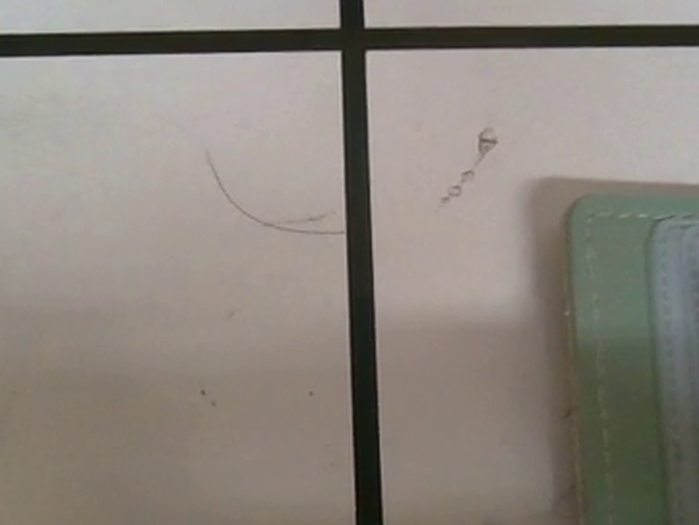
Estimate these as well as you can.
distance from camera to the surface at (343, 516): 10.7cm
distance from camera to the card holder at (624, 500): 10.5cm
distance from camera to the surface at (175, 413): 11.1cm
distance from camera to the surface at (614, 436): 10.8cm
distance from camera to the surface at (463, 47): 12.4cm
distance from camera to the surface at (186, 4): 12.7cm
